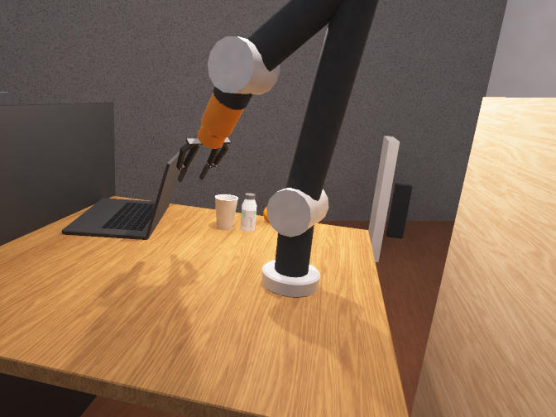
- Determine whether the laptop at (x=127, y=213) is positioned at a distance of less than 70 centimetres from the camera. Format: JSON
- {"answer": false}
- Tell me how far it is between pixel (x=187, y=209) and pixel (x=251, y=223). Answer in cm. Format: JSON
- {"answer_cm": 27.9}
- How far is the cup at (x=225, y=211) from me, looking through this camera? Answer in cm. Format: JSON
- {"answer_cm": 118.3}
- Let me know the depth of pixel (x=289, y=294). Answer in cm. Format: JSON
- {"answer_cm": 84.6}
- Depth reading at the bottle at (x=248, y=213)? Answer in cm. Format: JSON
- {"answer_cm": 119.8}
